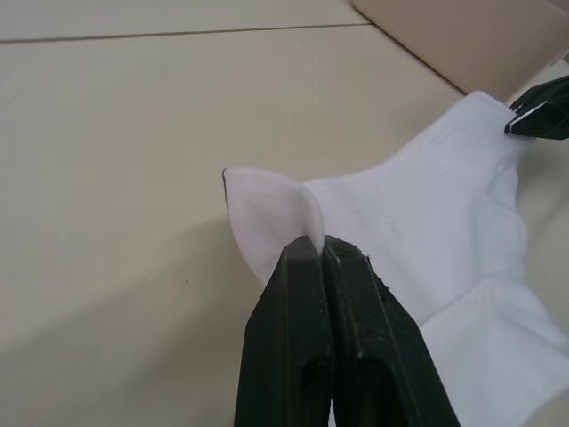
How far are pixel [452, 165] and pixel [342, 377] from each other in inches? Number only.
5.7
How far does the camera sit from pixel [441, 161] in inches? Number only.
6.8
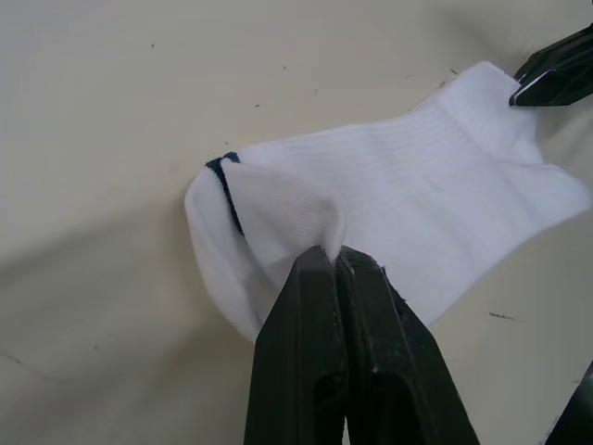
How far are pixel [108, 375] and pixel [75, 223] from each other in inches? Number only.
1.8
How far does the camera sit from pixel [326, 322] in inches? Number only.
2.5
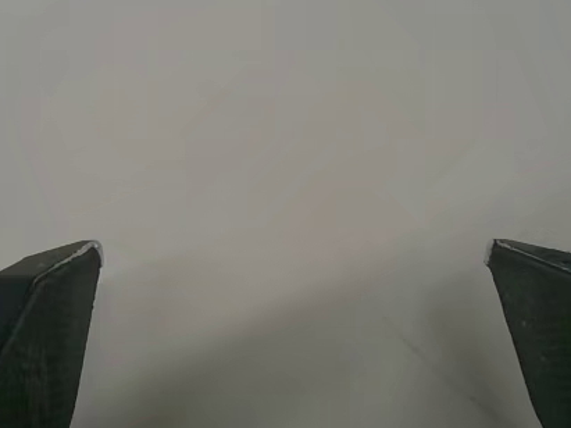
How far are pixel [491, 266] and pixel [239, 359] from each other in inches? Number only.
2.0
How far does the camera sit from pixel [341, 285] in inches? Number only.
4.8
